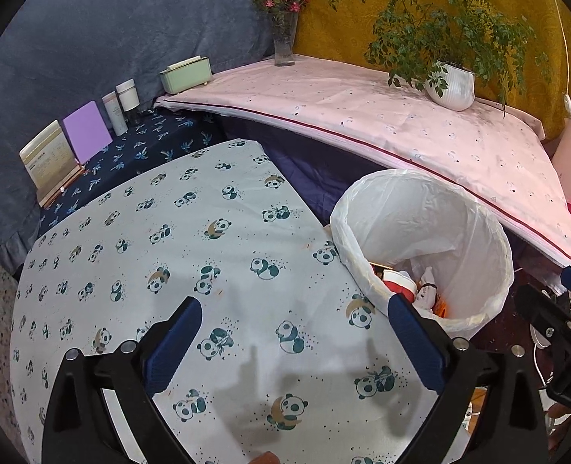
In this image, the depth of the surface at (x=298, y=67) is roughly 83.8 cm.
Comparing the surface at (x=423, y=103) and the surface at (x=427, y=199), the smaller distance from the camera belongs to the surface at (x=427, y=199).
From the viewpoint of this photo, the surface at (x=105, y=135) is 66.0 cm away.
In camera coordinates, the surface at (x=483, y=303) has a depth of 22.9 cm.
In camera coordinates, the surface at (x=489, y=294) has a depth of 21.8 cm.
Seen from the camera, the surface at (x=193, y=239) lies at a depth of 29.0 cm.
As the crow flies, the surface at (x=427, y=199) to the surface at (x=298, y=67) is 85.0 cm.
